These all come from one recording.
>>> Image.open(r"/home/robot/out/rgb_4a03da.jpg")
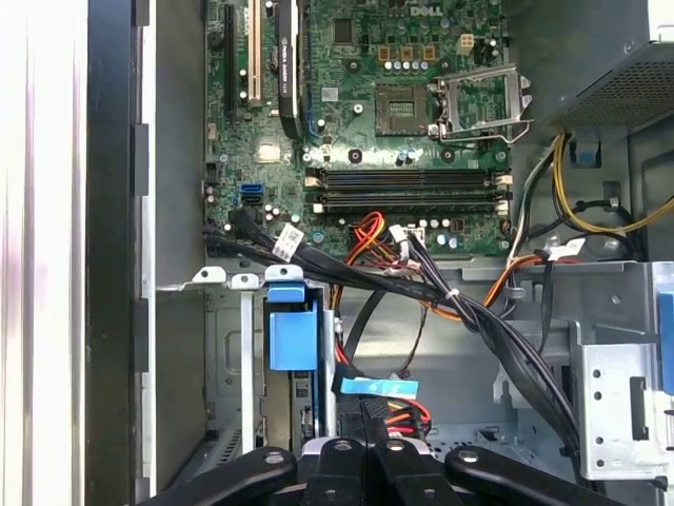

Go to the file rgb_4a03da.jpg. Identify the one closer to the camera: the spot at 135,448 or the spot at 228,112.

The spot at 135,448

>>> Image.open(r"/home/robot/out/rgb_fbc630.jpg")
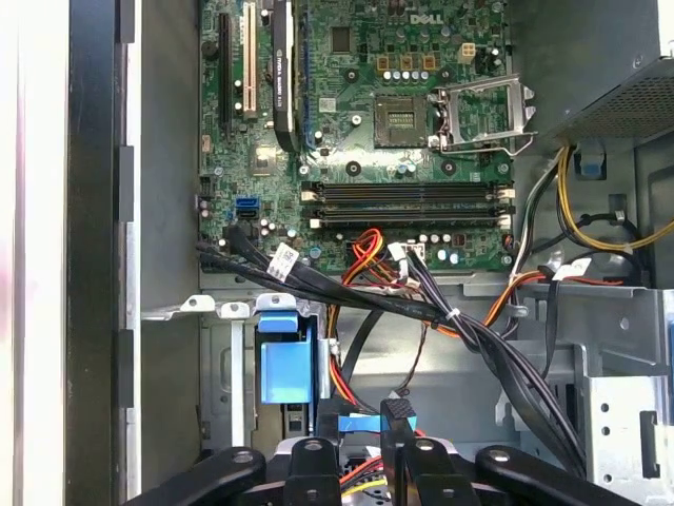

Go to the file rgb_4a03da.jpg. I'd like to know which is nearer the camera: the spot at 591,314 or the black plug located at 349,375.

The black plug located at 349,375

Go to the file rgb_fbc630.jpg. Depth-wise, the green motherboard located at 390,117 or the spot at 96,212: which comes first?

The spot at 96,212

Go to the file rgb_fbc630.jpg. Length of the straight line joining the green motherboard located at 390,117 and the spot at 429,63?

~5.2 centimeters

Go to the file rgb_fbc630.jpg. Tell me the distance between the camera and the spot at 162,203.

~24.3 centimeters

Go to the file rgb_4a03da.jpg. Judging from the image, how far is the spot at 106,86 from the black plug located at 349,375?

~16.0 centimeters

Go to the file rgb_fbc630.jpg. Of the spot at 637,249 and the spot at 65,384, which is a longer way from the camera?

The spot at 637,249

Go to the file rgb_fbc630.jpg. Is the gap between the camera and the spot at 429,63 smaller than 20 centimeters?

No

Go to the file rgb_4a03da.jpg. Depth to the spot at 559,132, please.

~32.1 centimeters

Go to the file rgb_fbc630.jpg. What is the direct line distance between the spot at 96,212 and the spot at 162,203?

~7.8 centimeters

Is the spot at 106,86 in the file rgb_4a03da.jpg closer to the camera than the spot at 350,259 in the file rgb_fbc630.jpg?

Yes

